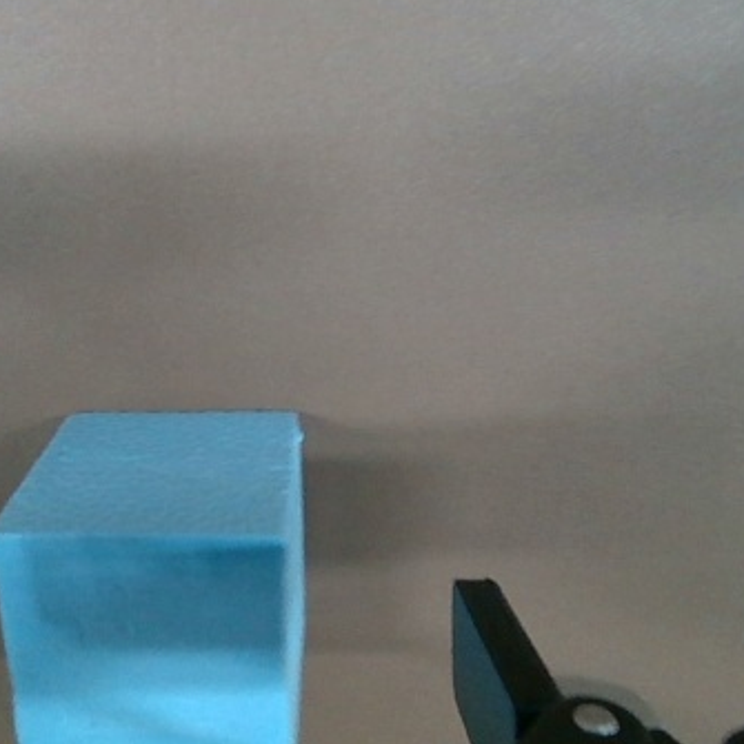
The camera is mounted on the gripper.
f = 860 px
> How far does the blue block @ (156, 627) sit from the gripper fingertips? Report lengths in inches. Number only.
0.4
